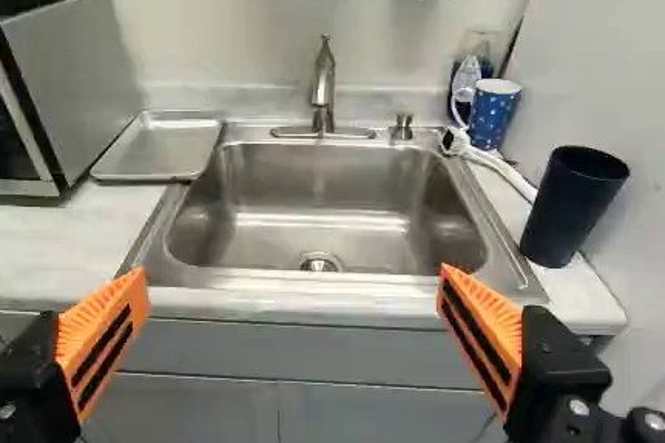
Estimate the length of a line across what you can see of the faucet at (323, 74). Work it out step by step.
Real size ≈ 23.0 cm
Opposite edges: (323, 36), (323, 138)
Size in the image = 138 - 36 = 102 px
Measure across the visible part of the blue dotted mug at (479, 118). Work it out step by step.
Real size ≈ 14.2 cm
Opposite edges: (470, 142), (495, 79)
Size in the image = √((495 - 470)² + (142 - 79)²) = 68 px
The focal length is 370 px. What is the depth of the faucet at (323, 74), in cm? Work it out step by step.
Depth = focal length × real size / size in the image = 370 × 23.0 / 102 = 83.4 cm
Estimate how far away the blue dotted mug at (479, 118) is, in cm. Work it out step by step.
Depth = focal length × real size / size in the image = 370 × 14.2 / 68 = 77.3 cm
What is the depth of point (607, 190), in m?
0.46
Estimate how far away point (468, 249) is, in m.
0.67
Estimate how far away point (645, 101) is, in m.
0.47
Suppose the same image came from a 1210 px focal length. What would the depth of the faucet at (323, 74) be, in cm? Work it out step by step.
Depth = focal length × real size / size in the image = 1210 × 23.0 / 102 = 272.8 cm
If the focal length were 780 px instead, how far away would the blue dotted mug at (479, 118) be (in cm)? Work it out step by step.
Depth = focal length × real size / size in the image = 780 × 14.2 / 68 = 162.9 cm
